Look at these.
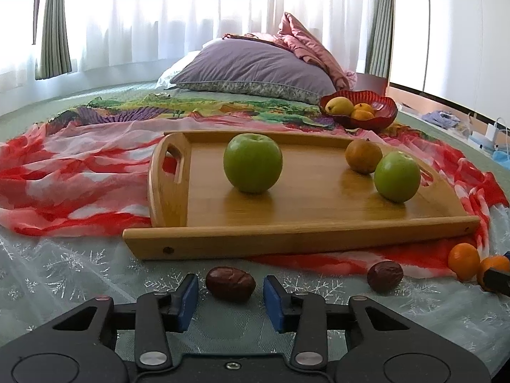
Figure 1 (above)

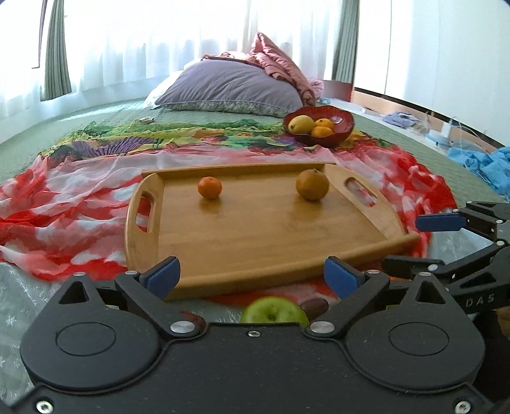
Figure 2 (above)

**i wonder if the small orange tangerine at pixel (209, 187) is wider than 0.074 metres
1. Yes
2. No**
2.

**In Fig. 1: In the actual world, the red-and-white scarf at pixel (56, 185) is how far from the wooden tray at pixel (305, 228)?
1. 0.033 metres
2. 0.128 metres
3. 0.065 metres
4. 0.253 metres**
4.

